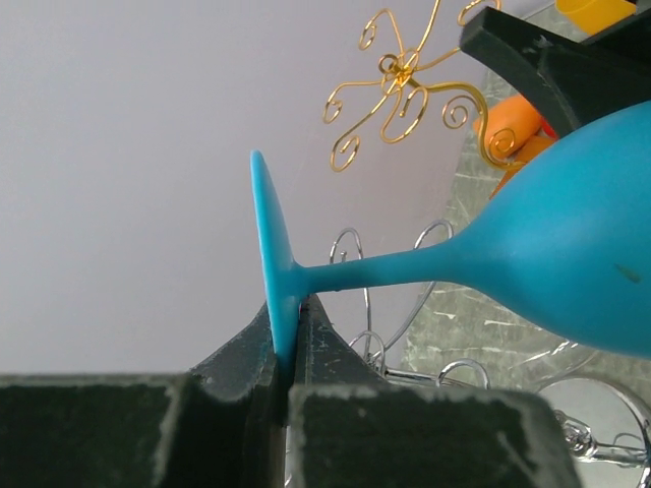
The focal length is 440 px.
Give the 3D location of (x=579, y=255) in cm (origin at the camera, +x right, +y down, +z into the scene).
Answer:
(6.3, 0.3, 11.0)

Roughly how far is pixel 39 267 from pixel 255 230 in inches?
11.35

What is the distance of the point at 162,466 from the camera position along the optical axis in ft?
0.098

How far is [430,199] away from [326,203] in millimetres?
222

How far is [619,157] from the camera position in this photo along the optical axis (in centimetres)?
11.2

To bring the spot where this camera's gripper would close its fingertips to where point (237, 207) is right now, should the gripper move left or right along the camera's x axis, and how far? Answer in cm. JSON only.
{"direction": "left", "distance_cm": 12.3}

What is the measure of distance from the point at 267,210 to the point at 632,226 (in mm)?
88

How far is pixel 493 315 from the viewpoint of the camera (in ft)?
2.128

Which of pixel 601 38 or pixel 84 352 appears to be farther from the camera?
pixel 84 352

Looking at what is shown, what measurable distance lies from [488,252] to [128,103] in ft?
1.947

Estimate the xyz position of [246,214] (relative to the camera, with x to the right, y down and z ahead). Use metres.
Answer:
(-0.119, -0.045, 0.662)

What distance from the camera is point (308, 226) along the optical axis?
713 mm

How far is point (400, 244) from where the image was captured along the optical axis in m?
0.795

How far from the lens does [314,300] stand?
12.9 centimetres

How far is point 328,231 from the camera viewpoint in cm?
72.8

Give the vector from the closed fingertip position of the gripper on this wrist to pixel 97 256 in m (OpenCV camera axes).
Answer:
(-0.291, -0.002, 0.419)

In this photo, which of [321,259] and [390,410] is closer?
[390,410]

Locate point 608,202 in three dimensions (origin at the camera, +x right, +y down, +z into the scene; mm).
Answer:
(70, -10, 108)

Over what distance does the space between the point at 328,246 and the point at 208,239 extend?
7.79 inches

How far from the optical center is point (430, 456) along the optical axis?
0.031 metres

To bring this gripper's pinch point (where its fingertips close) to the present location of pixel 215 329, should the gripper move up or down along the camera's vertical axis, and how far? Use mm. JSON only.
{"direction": "down", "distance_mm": 107}

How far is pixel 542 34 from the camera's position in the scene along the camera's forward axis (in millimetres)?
179

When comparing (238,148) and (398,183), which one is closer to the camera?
(238,148)

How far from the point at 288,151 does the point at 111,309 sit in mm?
346

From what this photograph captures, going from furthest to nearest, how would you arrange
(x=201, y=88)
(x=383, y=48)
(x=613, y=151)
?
(x=383, y=48) > (x=201, y=88) > (x=613, y=151)

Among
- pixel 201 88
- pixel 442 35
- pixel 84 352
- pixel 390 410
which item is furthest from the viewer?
pixel 442 35

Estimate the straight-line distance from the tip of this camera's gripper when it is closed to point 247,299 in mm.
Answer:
528
